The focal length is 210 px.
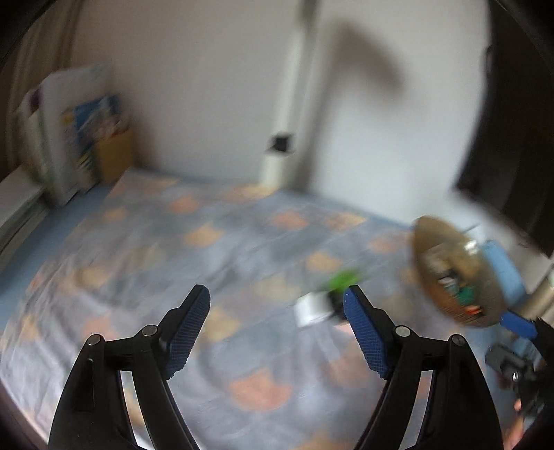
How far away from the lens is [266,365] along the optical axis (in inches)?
7.24

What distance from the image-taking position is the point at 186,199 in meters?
0.362

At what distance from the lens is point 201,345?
0.188 meters

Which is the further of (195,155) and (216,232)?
(195,155)

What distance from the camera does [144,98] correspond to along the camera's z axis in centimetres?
34.6

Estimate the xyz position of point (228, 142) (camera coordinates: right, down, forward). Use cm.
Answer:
(-9.6, -18.3, 40.4)

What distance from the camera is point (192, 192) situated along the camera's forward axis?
0.370 m

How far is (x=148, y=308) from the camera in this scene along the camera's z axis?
8.02 inches

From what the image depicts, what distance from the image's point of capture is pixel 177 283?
0.787ft

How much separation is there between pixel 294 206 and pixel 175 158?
30.1 cm

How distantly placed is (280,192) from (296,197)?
0.098 feet

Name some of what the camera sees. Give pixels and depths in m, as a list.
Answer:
- white wall (214, 87): 0.335 m
- white lamp post (277, 165): 0.335 m
- patterned cloth (214, 249): 0.290 m

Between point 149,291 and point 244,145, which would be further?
point 244,145

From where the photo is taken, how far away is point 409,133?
0.333 metres

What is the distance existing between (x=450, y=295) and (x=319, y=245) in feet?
0.719

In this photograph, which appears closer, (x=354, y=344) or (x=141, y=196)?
(x=354, y=344)

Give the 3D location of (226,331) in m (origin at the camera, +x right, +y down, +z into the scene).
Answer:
(-0.052, 0.107, 0.207)

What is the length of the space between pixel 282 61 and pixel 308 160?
0.682ft
